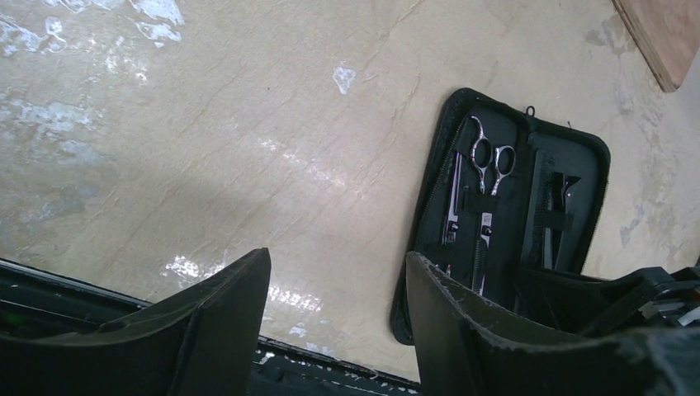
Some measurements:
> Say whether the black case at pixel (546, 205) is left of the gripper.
No.
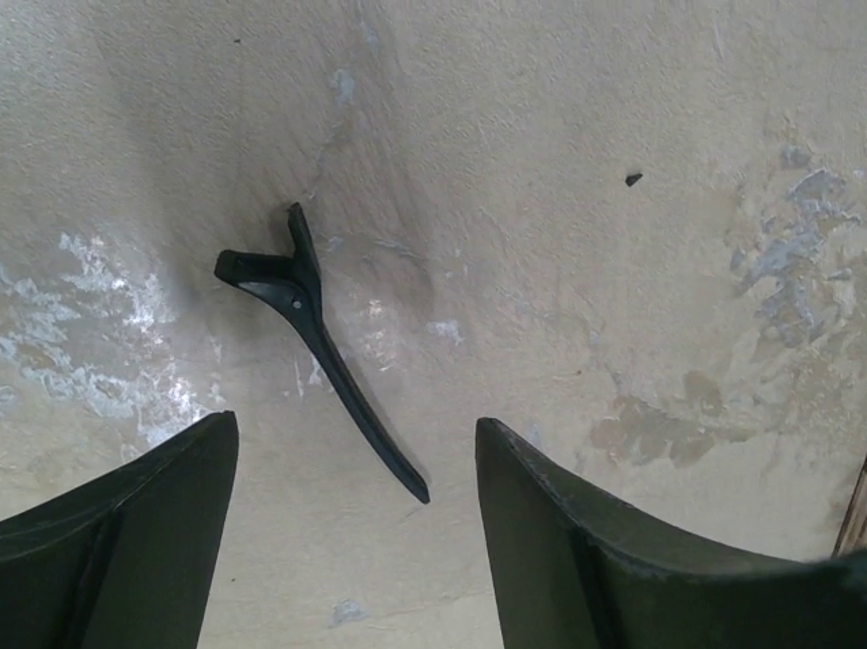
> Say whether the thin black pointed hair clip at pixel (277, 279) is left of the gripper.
Yes.
